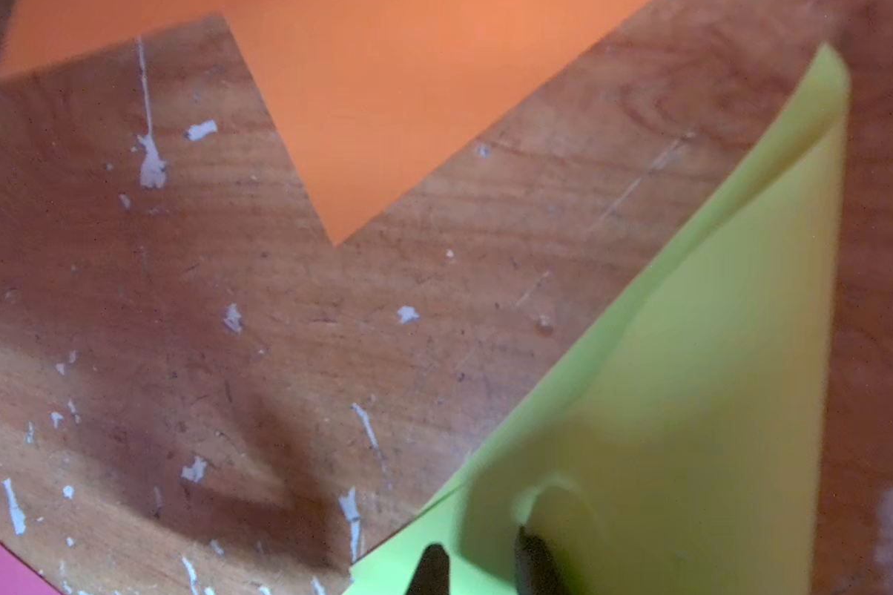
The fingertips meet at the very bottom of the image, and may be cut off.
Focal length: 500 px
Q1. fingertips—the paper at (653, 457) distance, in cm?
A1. 3.8cm

